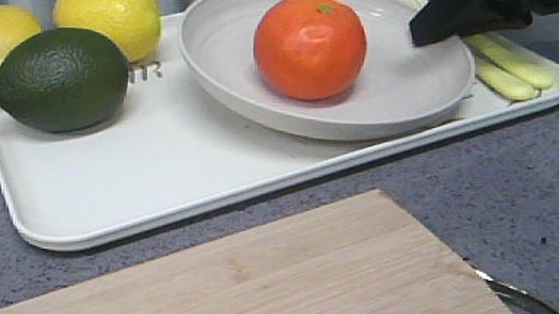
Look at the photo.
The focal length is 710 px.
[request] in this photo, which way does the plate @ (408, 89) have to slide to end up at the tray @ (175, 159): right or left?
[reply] left
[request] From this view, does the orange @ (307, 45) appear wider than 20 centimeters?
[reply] No
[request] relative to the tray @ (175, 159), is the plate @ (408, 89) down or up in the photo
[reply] up
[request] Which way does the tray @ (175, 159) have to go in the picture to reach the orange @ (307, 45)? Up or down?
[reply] up
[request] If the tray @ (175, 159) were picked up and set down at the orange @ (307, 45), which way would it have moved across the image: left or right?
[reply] right
